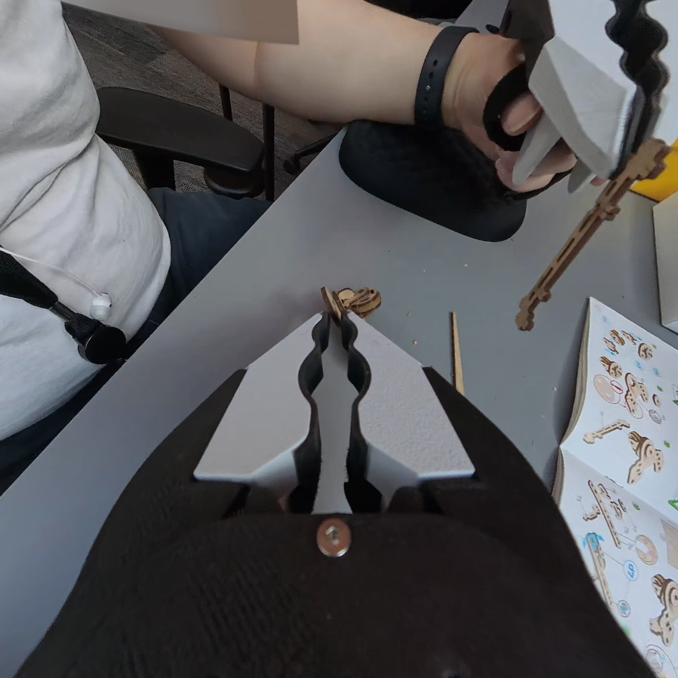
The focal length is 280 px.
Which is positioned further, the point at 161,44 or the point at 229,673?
the point at 161,44

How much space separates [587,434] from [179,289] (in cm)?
39.1

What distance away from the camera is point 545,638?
4.0 centimetres

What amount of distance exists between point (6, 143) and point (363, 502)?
0.291 m

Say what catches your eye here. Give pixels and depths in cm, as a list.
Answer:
- slotted wooden strip (572, 249): 11.1 cm
- small gear sub-assembly (354, 301): 17.6 cm
- table (256, 275): 20.1 cm

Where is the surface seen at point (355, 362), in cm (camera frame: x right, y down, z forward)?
(0.6, 0.8, 10.2)

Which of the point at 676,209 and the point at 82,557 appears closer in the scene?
the point at 82,557

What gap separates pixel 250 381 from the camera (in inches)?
3.58

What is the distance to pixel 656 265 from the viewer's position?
299mm

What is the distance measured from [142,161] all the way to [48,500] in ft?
1.540

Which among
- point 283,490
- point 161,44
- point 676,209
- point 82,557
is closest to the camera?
point 283,490

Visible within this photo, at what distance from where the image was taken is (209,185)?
0.491 meters

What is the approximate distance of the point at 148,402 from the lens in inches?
6.16

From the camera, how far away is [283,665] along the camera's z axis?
0.123 feet

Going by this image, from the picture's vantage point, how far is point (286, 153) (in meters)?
1.294

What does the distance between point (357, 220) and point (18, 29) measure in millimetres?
223

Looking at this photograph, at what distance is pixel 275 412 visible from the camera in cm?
8.0

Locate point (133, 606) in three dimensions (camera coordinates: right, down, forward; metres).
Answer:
(-0.031, 0.040, 0.043)
